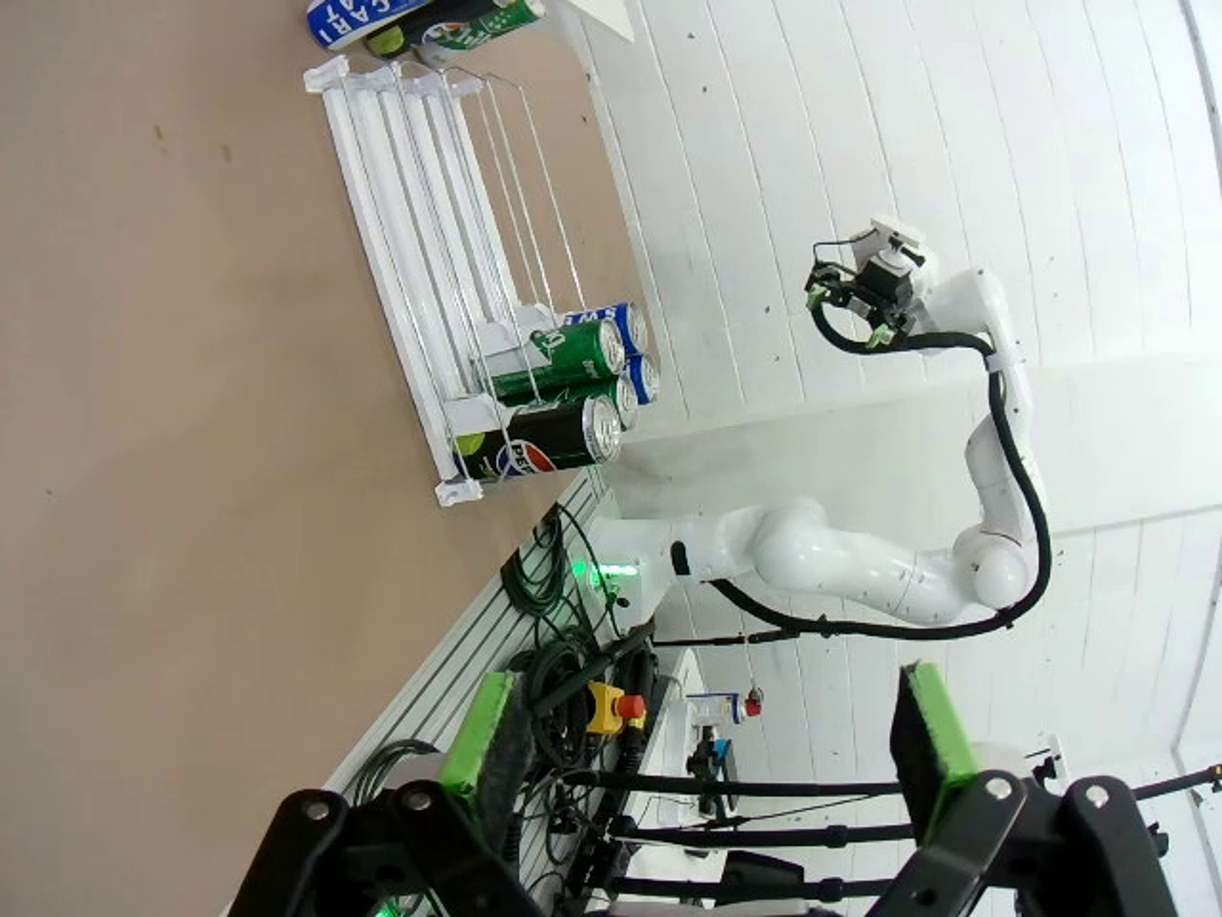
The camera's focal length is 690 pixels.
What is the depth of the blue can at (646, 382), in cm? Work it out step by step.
True size ~ 4.7 cm
Edges: (635, 356), (653, 400)
Size in the image = sqrt((653 - 635)**2 + (400 - 356)**2) = 48 px
Depth = focal length * true size / size in the image = 690 * 4.7 / 48 = 67.6 cm
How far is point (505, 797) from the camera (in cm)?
11.3
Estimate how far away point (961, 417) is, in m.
1.844
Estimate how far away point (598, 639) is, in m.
1.135
